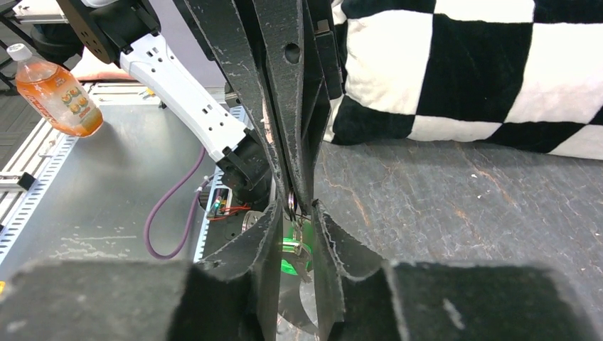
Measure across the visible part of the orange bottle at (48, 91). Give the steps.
Physical size ~ 10.0 cm
Edge pixels: (33, 107), (69, 72)
Size in the image = sqrt((69 - 33)**2 + (107 - 72)**2) = 50 px
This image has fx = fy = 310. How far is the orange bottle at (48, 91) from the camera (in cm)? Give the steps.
Distance from the camera = focal length * physical size / size in the image = 310 * 10.0 / 50 = 62.0 cm
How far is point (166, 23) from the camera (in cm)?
65.4
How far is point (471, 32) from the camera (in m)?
0.457
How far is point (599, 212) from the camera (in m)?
0.536
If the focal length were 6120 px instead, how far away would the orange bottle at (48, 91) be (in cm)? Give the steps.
Distance from the camera = focal length * physical size / size in the image = 6120 * 10.0 / 50 = 1224.0 cm
